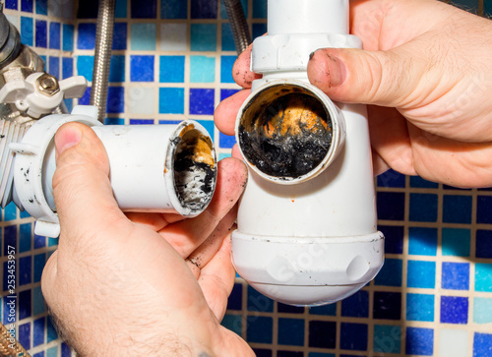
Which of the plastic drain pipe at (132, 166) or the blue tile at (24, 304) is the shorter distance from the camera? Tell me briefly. Closer: the plastic drain pipe
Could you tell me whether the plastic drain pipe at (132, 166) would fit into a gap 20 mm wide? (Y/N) N
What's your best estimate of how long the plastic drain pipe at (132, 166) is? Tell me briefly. Best guess, 101 mm.
